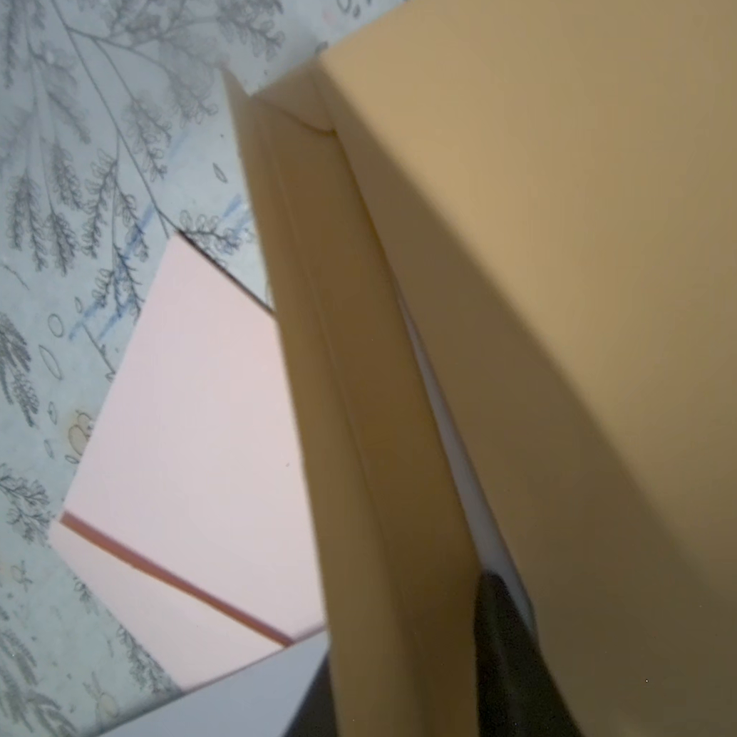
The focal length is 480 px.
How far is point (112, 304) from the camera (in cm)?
13.0
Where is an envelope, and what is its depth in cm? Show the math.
Location: (181, 532)
Edges: (141, 313), (208, 681)
Size in the image = sqrt((208 - 141)**2 + (681 - 313)**2) = 374 px
Actual size ~ 9.9 cm
Depth = focal length * actual size / size in the image = 480 * 9.9 / 374 = 12.7 cm
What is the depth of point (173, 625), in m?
0.14
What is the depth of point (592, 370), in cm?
8.7
